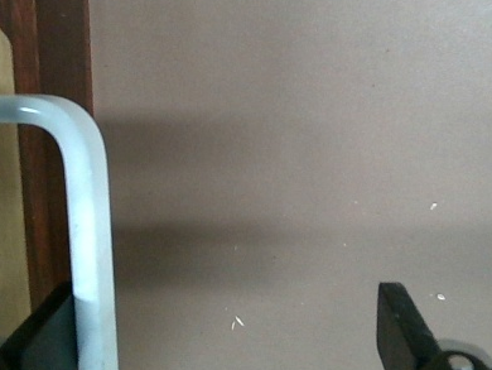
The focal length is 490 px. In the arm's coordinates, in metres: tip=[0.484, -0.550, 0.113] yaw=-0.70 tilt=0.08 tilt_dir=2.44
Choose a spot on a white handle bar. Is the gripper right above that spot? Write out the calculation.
White handle bar: at (91, 250)
Spot straight below the gripper: (264, 213)
Gap right in the image ≈ -0.033 m
Gap up in the image ≈ 0.032 m, after correcting for the viewing angle (in raw pixels, the point is below the landing spot)
Image right, in the arm's axes = (cos(yaw), sin(yaw)) = (cos(-0.70), sin(-0.70)) = (0.765, -0.644)
Image up, in the arm's axes = (-sin(yaw), cos(yaw)) = (0.644, 0.765)
Move = gap right * image right + gap up * image up = -0.033 * (0.765, -0.644) + 0.032 * (0.644, 0.765) = (-0.005, 0.046) m
Goal = tip + move = (0.484, -0.550) + (-0.005, 0.046) = (0.479, -0.504) m
Length of the move = sqrt((-0.005)^2 + 0.046^2) = 0.046 m
Lined up (within 0.02 m)? 0.046 >= 0.02, so no
